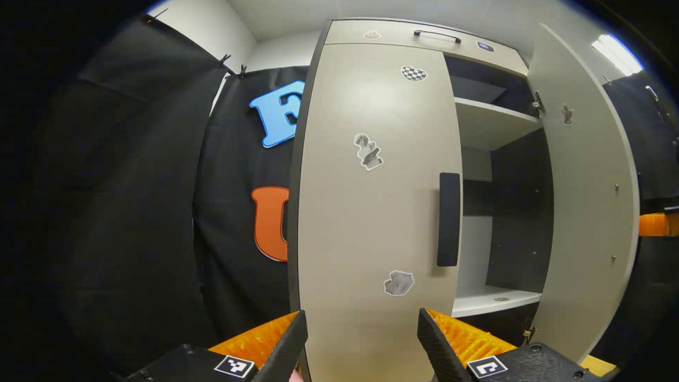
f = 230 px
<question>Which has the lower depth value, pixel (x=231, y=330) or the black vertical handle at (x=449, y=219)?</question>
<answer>the black vertical handle at (x=449, y=219)</answer>
